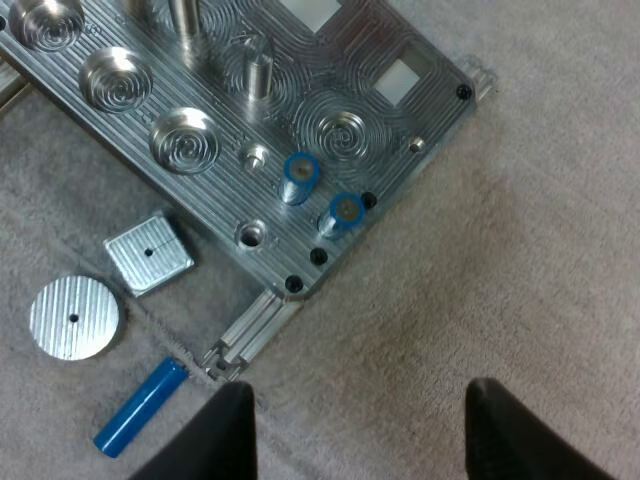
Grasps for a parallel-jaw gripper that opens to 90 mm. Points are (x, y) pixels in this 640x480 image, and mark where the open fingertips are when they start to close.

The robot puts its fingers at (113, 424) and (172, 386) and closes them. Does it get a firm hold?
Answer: No

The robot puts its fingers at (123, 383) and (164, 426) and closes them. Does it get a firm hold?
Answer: Yes

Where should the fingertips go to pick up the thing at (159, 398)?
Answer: [[118, 384], [168, 426]]

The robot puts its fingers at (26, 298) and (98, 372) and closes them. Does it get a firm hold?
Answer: Yes

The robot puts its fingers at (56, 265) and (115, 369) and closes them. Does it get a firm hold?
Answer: Yes

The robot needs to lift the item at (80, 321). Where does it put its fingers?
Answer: [[80, 378], [88, 260]]

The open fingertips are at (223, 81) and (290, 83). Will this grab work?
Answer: Yes

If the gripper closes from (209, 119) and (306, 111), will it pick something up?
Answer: No

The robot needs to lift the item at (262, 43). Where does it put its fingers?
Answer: [[223, 71], [290, 81]]

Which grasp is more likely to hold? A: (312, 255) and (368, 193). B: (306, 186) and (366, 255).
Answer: A

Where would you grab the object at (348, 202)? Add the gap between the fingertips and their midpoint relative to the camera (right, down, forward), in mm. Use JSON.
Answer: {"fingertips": [[310, 253], [363, 188]], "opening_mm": 49, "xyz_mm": [5, -17, 343]}

